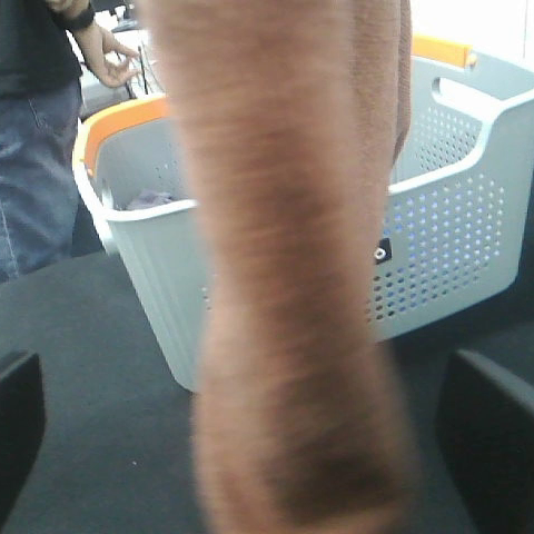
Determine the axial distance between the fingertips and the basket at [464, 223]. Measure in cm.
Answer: 24.5 centimetres.
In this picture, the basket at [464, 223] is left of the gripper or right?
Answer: Right.
